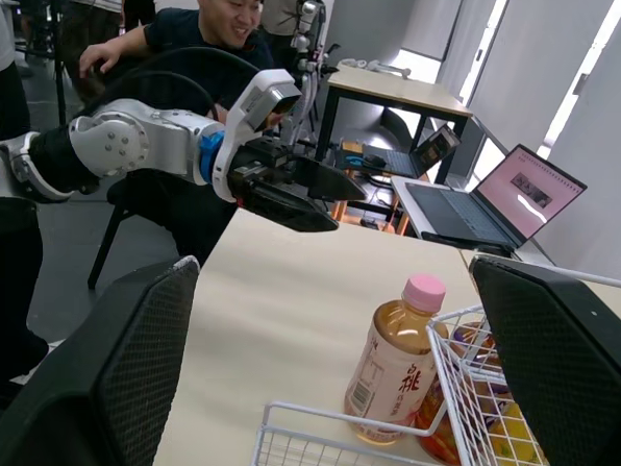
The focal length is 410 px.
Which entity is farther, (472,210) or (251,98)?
(472,210)

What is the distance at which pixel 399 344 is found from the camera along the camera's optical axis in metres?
0.311

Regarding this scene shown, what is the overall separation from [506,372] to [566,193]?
105.9cm

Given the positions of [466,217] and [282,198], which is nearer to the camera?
[282,198]

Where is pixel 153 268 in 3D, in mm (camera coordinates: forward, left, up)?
(83, 32, -7)

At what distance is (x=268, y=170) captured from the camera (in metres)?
0.336

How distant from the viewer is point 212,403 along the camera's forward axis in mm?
355

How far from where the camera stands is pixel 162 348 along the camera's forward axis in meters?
0.077

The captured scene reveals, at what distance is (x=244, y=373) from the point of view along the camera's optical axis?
39.2 cm

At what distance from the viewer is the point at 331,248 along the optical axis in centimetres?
62.3

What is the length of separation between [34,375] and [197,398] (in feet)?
1.083

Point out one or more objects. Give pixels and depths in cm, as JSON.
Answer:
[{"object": "person", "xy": [210, 31], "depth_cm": 97.2}]

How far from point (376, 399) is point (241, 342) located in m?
0.156

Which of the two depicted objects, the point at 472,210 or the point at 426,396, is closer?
the point at 426,396

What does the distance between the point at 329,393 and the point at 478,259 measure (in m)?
0.325

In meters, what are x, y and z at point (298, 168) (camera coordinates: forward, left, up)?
(0.374, 0.011, 0.059)

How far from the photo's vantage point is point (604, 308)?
2.74 inches

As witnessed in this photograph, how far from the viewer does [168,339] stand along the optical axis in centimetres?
8.0
